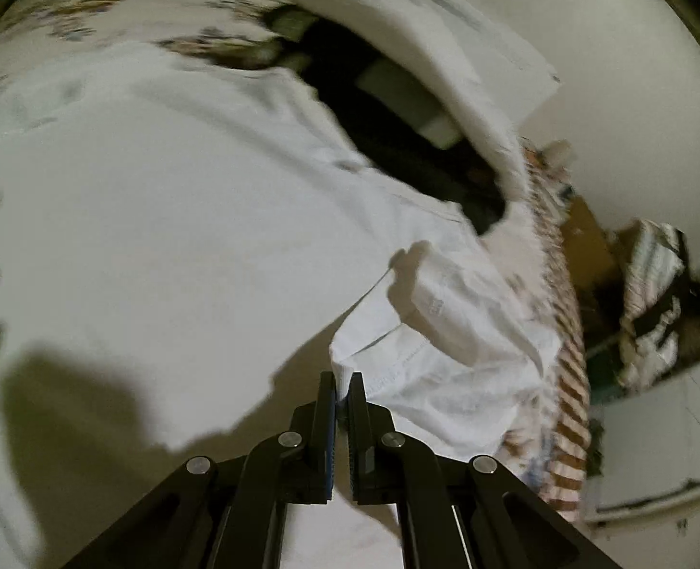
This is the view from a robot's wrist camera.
**what is distance of the surface at (x=435, y=466) to the camera
Use millimetres. A rough figure will do.**
58

**how far the surface at (x=496, y=494) from the surface at (x=380, y=285)
Use millimetres. A rough figure will do.**
122

**How much distance separates the camera from the surface at (x=506, y=522)? Use millimetres. A rough figure will do.**
38

**distance from camera to the surface at (x=496, y=494)? Use millimetres. A rough figure will do.**
47

**Is the surface at (x=138, y=339) less than 220 millimeters out from the lens? (Y/N)**
Y

